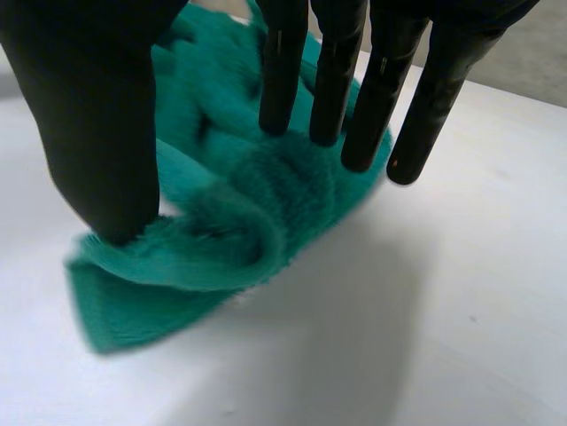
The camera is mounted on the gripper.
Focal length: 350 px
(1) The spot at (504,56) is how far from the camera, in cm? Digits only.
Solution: 53
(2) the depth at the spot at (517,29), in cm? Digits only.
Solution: 51
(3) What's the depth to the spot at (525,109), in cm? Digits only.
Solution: 46
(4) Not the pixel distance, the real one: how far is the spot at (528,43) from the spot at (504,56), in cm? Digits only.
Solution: 3
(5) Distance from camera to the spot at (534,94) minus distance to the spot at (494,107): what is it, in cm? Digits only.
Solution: 8
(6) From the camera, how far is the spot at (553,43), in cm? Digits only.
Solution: 49
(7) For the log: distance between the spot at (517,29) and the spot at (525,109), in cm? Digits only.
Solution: 14
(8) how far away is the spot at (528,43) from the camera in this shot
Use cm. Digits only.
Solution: 50
